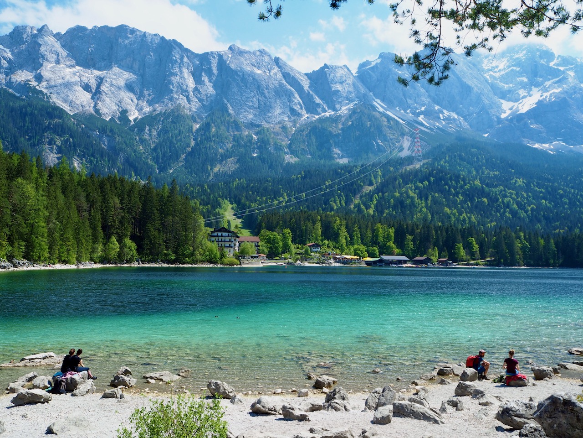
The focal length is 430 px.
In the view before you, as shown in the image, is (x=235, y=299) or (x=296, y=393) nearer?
(x=296, y=393)

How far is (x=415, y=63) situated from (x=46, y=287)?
5917cm

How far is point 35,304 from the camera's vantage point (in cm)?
4250

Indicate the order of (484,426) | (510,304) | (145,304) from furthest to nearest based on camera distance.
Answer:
(510,304)
(145,304)
(484,426)

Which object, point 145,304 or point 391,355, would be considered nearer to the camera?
point 391,355

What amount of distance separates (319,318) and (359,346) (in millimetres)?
12954

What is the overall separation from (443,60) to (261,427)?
12968 mm

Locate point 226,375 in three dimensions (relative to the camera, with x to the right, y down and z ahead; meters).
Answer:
(-3.20, 7.70, 21.20)

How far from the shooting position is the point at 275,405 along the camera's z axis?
15523mm

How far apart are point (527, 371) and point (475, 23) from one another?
18.6 meters

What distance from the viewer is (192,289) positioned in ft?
218

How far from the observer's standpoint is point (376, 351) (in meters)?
27.3

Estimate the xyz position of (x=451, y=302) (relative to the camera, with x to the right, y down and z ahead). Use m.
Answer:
(21.82, 11.42, 58.69)

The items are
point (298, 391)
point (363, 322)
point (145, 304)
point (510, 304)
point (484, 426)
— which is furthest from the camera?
point (510, 304)

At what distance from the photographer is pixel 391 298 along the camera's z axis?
2447 inches

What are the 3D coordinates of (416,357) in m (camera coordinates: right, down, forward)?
(7.68, 8.43, 26.27)

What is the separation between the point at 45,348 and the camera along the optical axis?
25.8m

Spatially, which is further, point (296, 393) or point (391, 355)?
point (391, 355)

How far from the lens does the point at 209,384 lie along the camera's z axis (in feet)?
58.2

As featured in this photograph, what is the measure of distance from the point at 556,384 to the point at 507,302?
43797mm

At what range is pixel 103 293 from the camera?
2180 inches

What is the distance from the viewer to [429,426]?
1352 cm

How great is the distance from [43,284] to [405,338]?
173ft
